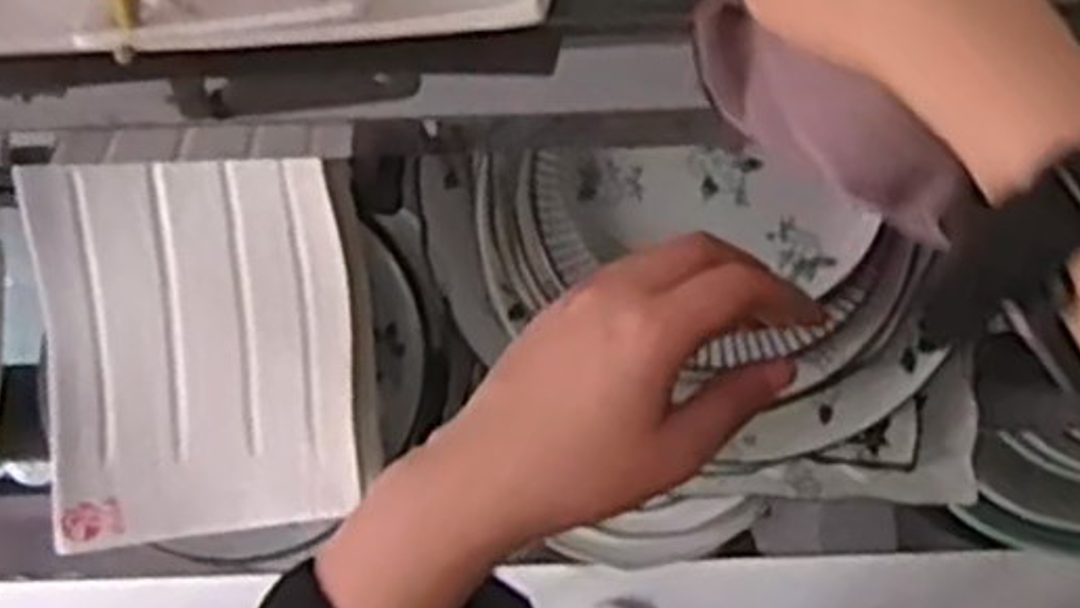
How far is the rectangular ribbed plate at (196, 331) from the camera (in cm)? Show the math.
Opposite edges: (201, 159), (201, 539)
Real size ~ 17.5 cm
Apparent size = 539 - 159 = 380 px
Focal length ~ 1370 px
Depth = focal length * real size / apparent size = 1370 * 17.5 / 380 = 63.1 cm
